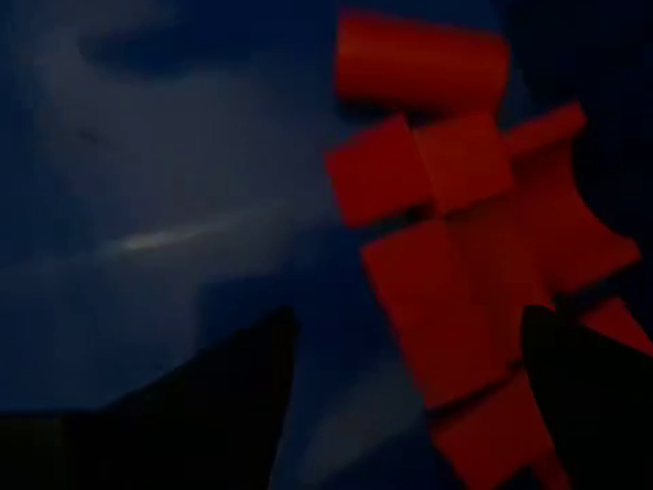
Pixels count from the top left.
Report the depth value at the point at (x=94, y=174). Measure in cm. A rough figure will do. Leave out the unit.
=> 18
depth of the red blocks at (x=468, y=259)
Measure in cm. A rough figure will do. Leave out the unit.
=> 16
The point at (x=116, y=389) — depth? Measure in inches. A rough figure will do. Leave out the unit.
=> 7
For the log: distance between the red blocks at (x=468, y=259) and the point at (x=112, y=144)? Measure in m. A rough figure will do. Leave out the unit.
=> 0.14
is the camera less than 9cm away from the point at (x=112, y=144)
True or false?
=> False
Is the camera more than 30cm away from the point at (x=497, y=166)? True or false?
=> False
